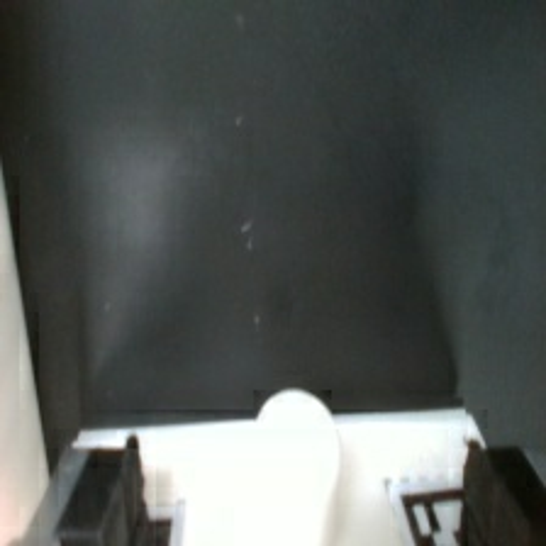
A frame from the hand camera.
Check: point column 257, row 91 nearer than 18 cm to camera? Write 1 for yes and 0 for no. 1
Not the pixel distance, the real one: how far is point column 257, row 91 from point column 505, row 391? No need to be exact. Around 9 cm, point to point.
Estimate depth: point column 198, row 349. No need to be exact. Point column 198, row 349 sits about 11 cm away.
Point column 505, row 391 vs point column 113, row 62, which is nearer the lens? Point column 113, row 62 is in front.
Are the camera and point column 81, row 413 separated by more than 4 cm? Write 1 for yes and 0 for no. 1
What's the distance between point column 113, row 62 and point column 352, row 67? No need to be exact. I get 5 cm.
